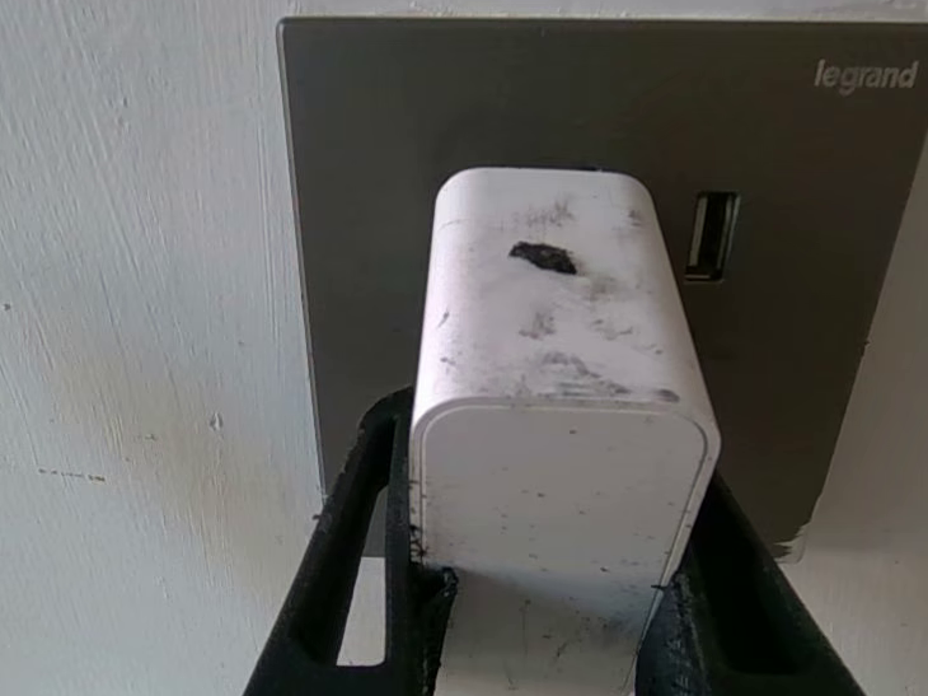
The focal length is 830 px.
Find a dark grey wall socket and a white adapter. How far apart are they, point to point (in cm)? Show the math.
Dark grey wall socket: pixel (760, 115), depth: about 11.9 cm
White adapter: pixel (563, 442), depth: about 8.5 cm
Difference in the image plane: about 5.8 cm
Depth difference = 11.9 - 8.5 = 3.4 cm
Total distance = sqrt(difference in the image plane^2 + depth difference^2) = sqrt(5.8^2 + 3.4^2) = 6.7 cm
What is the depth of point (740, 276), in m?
0.131
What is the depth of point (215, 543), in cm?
18.0
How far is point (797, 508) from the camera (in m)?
0.156
